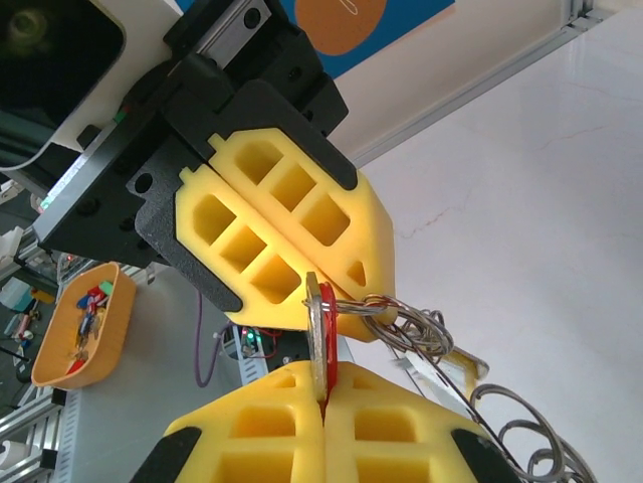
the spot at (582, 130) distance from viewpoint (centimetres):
58.9
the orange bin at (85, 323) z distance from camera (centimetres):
82.5
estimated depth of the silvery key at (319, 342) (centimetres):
7.3
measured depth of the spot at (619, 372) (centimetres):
40.5
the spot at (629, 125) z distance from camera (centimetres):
55.9
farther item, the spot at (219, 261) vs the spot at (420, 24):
spot at (420, 24)
